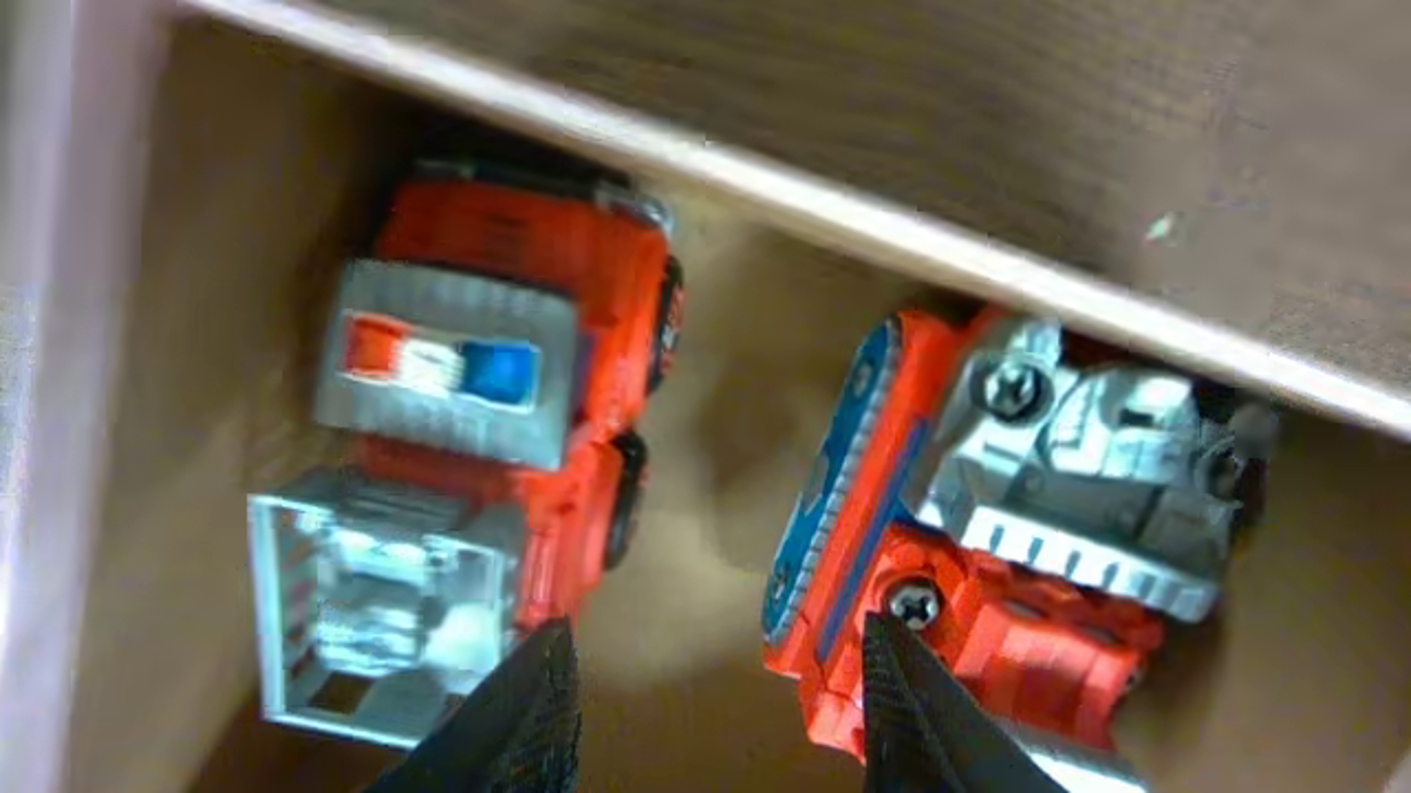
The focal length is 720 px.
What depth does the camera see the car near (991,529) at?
Around 118 mm.
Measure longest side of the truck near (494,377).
Around 104 mm.
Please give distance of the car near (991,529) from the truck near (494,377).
Around 84 mm.
